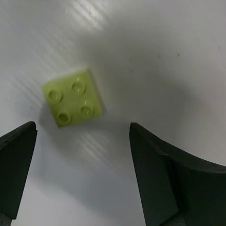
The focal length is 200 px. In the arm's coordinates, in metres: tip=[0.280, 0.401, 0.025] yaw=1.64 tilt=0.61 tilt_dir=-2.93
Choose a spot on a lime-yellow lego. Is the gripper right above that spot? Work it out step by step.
Lime-yellow lego: at (73, 104)
Spot straight below the gripper: (83, 123)
Error right in the image: about -0.003 m
Error up in the image: about 0.021 m
Image right, in the arm's axes = (cos(yaw), sin(yaw)) = (cos(1.64), sin(1.64)) = (-0.069, 0.998)
Image up, in the arm's axes = (-sin(yaw), cos(yaw)) = (-0.998, -0.069)
Move = error right * image right + error up * image up = -0.003 * (-0.069, 0.998) + 0.021 * (-0.998, -0.069) = (-0.021, -0.004) m
Target = tip + move = (0.280, 0.401) + (-0.021, -0.004) = (0.259, 0.397) m
Distance to move = sqrt((-0.021)^2 + (-0.004)^2) = 0.021 m
Lined up (within 0.02 m)? 0.021 >= 0.02, so no
